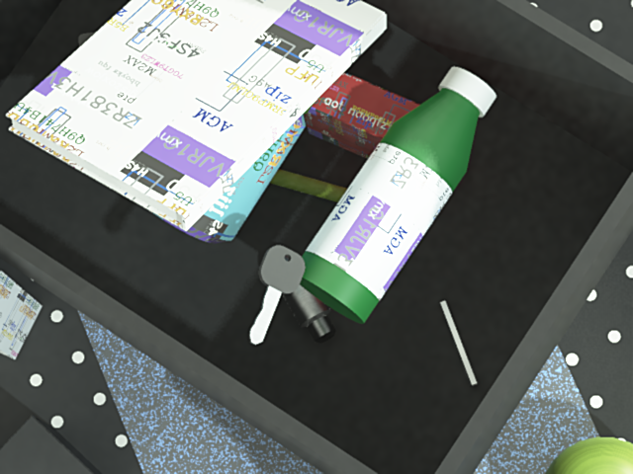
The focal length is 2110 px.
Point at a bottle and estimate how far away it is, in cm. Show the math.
Pixel: (395, 197)
Endpoints: (324, 303), (476, 77)
Size in pixels = √((476 − 324)² + (303 − 77)²) = 272 px
Physical size ≈ 15.1 cm
Depth = focal length × physical size ÷ size in pixels = 2110 × 15.1 ÷ 272 = 117.1 cm
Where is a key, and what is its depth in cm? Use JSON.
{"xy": [277, 283], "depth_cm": 113.8}
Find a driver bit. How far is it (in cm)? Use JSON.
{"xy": [458, 343], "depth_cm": 124.5}
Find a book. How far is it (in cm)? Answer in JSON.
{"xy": [191, 93], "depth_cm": 112.6}
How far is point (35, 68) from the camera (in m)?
1.303
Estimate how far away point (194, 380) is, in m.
1.179
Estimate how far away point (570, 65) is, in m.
1.143
